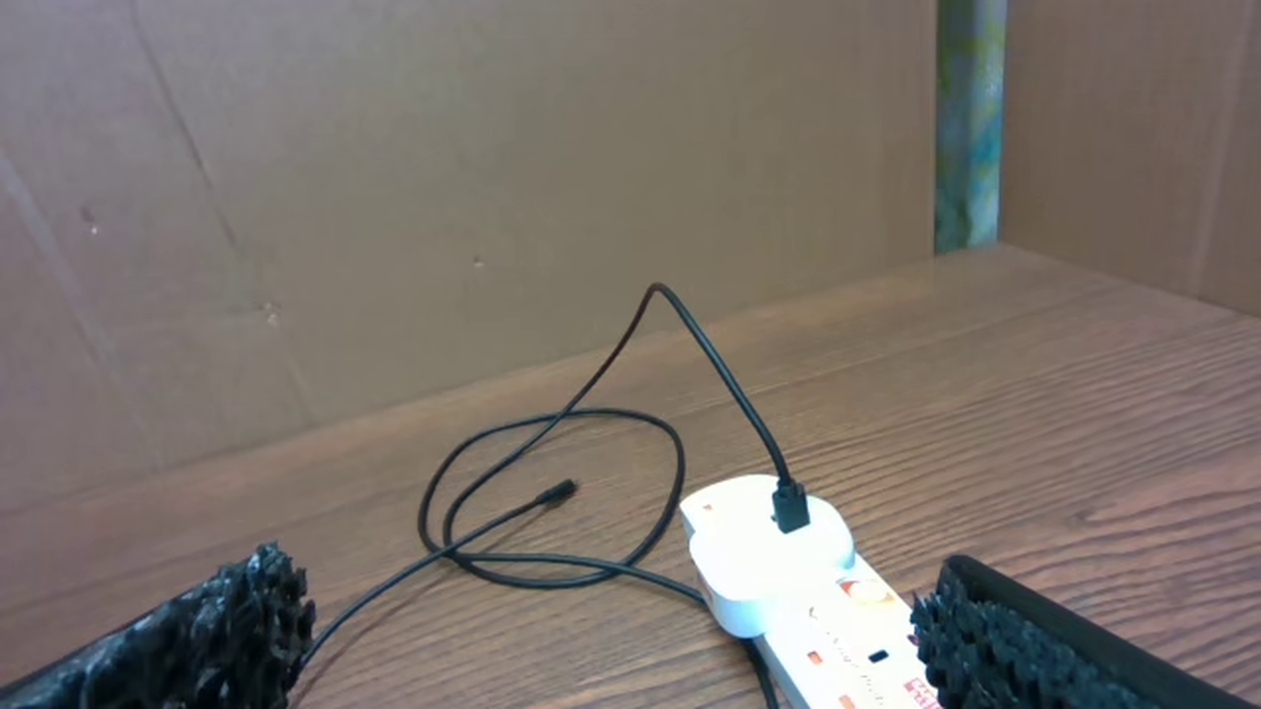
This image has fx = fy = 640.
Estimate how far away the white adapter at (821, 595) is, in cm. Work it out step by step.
Real size ≈ 6.1 cm
Edge pixels: (757, 644), (864, 564)
Size in pixels = √((864 - 757)² + (644 - 564)²) = 134 px
Distance = focal length × real size / size in pixels = 640 × 6.1 / 134 = 29.1 cm
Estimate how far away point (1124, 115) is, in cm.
51.1
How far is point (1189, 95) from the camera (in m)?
0.462
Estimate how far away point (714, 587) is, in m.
0.270
